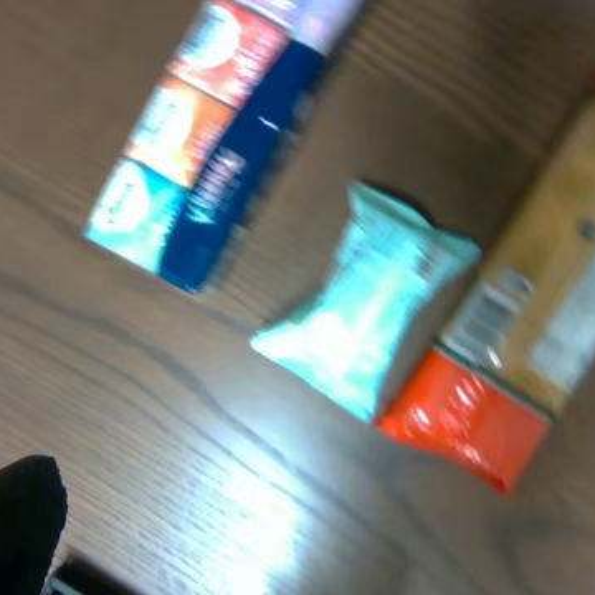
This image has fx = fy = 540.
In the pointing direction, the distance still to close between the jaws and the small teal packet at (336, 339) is 206 mm.
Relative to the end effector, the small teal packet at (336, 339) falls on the right.
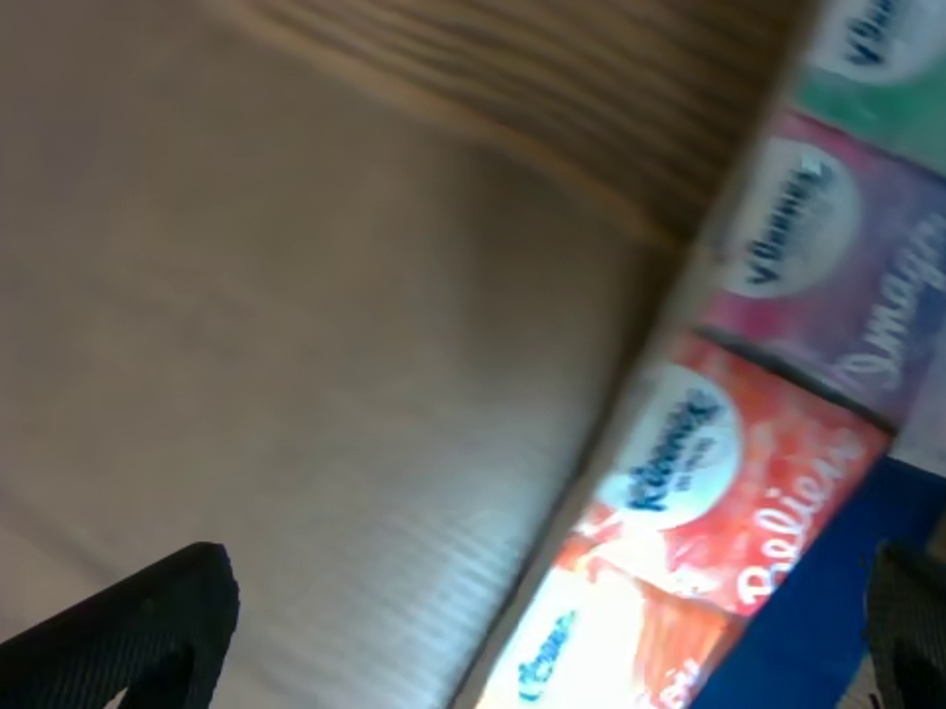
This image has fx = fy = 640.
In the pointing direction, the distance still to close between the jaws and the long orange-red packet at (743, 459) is 45 mm.
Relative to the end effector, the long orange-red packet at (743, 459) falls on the right.
